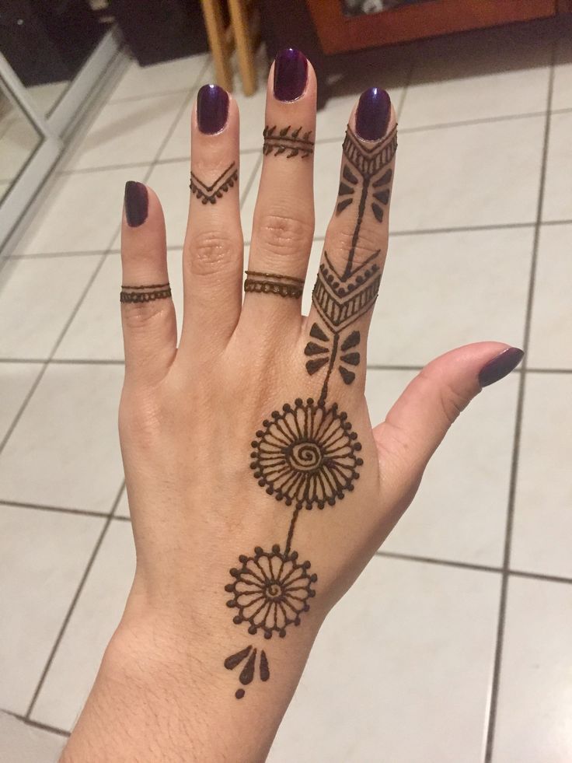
### I want to know how far the floor tile square near (x=88, y=630) is from the camera.
A. 93.1 centimetres
B. 160.4 centimetres
C. 54.1 centimetres
A

### I want to know how far point (x=261, y=615) is from the camera.
A. 91.3 centimetres
B. 59.2 centimetres
B

### I want to know how far point (x=265, y=607) is from the camera.
A. 17.0 centimetres
B. 39.1 centimetres
C. 25.8 centimetres
D. 59.4 centimetres
D

### I want to know how far point (x=414, y=446) is from the camera.
A. 128.2 centimetres
B. 62.6 centimetres
B

### I want to know how far point (x=437, y=264) is from the camera.
A. 239.3 centimetres
B. 111.4 centimetres
C. 51.9 centimetres
B

### From point (x=414, y=446), how far is the floor tile square near (x=88, y=630)?
A. 50.9 centimetres
B. 86.8 centimetres
A

